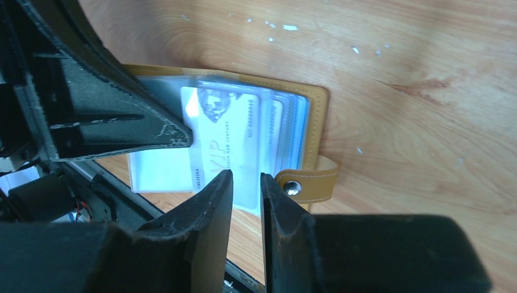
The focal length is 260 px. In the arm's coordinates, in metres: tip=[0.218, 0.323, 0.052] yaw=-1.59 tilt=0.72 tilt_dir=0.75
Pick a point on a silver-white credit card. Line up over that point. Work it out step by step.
Silver-white credit card: pixel (227, 140)
Where the gripper would land: (266, 160)
Gap right in the image ≈ -0.028 m
Gap up in the image ≈ 0.009 m
Image right, in the arm's axes = (cos(yaw), sin(yaw)) = (cos(-1.59), sin(-1.59)) = (-0.019, -1.000)
Image up, in the arm's axes = (-sin(yaw), cos(yaw)) = (1.000, -0.019)
Move = gap right × image right + gap up × image up = -0.028 × (-0.019, -1.000) + 0.009 × (1.000, -0.019) = (0.010, 0.028) m
New position = tip + move = (0.218, 0.323) + (0.010, 0.028) = (0.228, 0.351) m
Length of the move = √(0.010² + 0.028²) = 0.030 m
Lined up before the move (within 0.02 m)? 0.030 ≥ 0.02, so no
